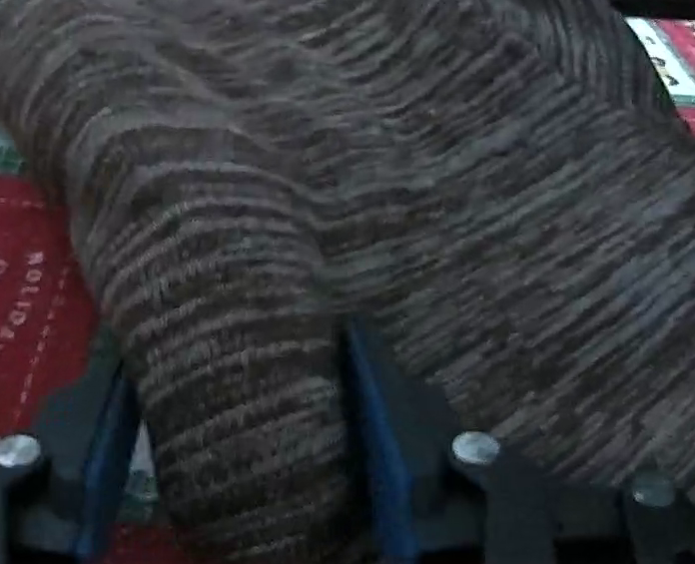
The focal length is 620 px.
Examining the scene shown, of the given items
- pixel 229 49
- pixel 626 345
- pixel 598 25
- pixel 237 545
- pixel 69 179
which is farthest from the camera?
pixel 598 25

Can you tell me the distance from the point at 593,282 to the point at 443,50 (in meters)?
0.083

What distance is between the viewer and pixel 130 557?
0.371ft

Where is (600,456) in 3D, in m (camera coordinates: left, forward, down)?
(-0.055, 0.121, 0.039)

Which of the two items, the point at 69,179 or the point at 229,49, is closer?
the point at 69,179

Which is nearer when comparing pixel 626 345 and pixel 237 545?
pixel 237 545

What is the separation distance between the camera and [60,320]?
139mm

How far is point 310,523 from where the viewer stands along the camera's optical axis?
8.8cm

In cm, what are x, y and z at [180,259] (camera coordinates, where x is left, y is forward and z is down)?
(2.7, 9.8, -0.4)

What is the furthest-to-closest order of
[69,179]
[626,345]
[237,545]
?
[626,345], [69,179], [237,545]

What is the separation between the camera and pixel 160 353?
3.66 inches

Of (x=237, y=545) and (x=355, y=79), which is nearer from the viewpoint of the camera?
(x=237, y=545)

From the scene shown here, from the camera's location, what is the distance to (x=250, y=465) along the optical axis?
0.088m

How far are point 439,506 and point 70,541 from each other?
46 millimetres

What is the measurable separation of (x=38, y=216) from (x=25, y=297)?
0.092 feet

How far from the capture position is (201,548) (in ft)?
0.293

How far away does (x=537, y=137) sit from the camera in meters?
0.167

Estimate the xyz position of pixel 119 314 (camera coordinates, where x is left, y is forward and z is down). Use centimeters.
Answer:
(3.8, 9.8, 0.6)

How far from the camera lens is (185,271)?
0.097 m

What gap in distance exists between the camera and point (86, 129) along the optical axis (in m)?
0.110

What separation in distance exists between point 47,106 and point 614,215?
0.145 m

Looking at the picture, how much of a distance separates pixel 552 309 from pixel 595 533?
0.237 ft

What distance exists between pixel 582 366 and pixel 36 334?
128mm
